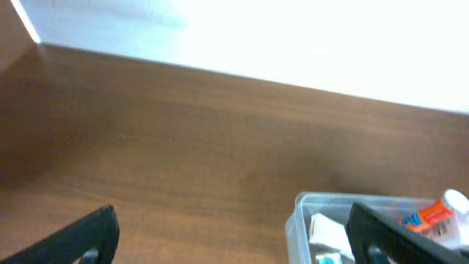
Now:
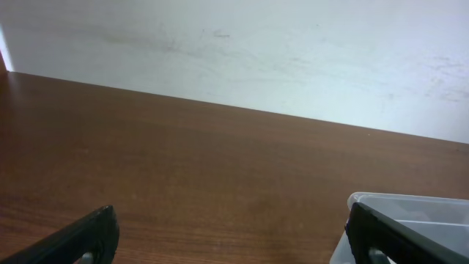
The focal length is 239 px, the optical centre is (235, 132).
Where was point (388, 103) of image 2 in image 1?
[382, 76]
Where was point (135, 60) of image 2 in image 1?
[146, 34]
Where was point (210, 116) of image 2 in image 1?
[215, 90]
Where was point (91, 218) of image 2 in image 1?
on the gripper
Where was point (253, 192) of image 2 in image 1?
[243, 169]
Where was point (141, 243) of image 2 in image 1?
[167, 209]
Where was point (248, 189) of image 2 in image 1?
[240, 166]
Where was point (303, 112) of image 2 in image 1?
[301, 81]
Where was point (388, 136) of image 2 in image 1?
[376, 105]
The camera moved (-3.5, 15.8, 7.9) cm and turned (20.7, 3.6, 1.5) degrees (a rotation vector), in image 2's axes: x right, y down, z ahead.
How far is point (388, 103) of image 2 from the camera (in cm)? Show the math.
Match in image 1: (382, 76)
Lens distortion: small
With the camera's turn undone = (382, 76) rotated by (-20.7, -3.6, -1.5) degrees = (359, 161)
Parallax in y = 161 - 103 = 58 px
Pixels from centre = 161 - 132 = 29 px
Depth = (focal length · move down - pixels from centre · move ahead) / parallax = (239 · 15.8 - 29 · 7.9) / 58 = (3776.2 - 229.1) / 58 = 3547.1 / 58 = 61.2 cm
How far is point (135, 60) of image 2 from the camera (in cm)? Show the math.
Match in image 1: (146, 34)
Lens distortion: small
With the camera's turn undone = (146, 34) rotated by (-20.7, -3.6, -1.5) degrees = (134, 127)
Parallax in y = 127 - 60 = 67 px
Pixels from centre = 127 - 132 = -5 px
Depth = (focal length · move down - pixels from centre · move ahead) / parallax = (239 · 15.8 - (-5) · 7.9) / 67 = (3776.2 - (-39.5)) / 67 = 3815.7 / 67 = 57.0 cm
